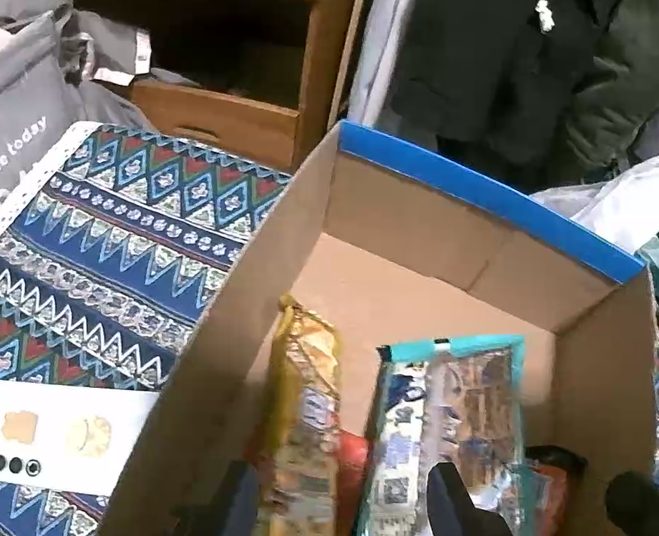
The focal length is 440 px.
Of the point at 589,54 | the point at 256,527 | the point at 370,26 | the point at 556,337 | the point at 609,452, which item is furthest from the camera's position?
the point at 370,26

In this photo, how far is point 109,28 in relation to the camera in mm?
670

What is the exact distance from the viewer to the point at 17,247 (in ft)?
1.023

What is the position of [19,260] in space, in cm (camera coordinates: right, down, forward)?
(-26.1, -2.0, 30.6)

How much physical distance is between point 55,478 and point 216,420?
123mm

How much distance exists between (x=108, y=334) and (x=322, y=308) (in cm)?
15.9

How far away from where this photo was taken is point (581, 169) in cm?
46.0

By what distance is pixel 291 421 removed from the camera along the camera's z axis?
0.211m

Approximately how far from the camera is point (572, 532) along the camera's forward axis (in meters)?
0.187

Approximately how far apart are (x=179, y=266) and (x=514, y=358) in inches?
9.81

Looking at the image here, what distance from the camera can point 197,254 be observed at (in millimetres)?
335

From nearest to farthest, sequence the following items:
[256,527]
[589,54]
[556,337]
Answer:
[256,527], [556,337], [589,54]

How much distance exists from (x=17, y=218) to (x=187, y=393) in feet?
0.935

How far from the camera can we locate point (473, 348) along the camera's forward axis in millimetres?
256

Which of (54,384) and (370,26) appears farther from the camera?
(370,26)

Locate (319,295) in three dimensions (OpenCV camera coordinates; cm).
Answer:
(-0.7, 2.0, 31.9)

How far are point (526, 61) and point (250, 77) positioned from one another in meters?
0.597

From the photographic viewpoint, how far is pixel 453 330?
12.46 inches

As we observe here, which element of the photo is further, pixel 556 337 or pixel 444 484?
pixel 556 337

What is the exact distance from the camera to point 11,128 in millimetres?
333

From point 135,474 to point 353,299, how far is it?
0.206 metres

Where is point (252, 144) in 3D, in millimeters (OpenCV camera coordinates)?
(-136, -224, 759)

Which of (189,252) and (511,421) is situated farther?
(189,252)
